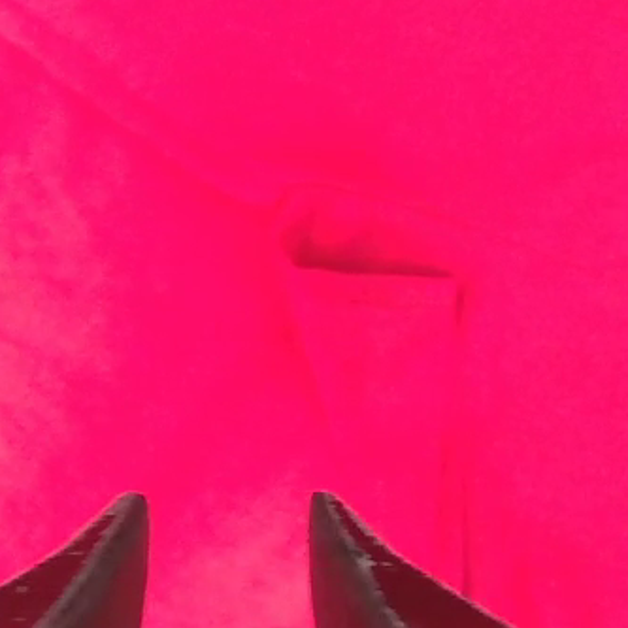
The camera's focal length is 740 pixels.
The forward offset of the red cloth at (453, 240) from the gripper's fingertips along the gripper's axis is 3.0 inches.
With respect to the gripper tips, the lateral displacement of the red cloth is 2.3 inches right.
